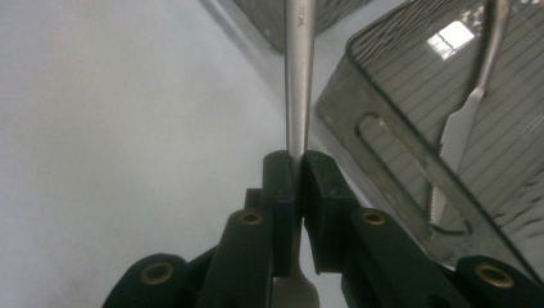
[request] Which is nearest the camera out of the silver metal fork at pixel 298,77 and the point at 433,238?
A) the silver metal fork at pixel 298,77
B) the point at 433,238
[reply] A) the silver metal fork at pixel 298,77
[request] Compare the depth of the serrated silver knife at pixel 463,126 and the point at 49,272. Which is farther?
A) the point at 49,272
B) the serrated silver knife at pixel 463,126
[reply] B) the serrated silver knife at pixel 463,126
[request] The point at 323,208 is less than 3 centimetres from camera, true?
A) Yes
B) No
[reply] B) No
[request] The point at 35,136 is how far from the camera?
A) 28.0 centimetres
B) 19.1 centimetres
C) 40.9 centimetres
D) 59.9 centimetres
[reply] B) 19.1 centimetres
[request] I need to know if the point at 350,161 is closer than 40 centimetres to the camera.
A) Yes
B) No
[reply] A) Yes
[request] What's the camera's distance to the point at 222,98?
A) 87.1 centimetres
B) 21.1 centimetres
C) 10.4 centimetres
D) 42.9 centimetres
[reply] B) 21.1 centimetres
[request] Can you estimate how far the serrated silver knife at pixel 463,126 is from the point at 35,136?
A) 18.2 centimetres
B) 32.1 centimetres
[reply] B) 32.1 centimetres
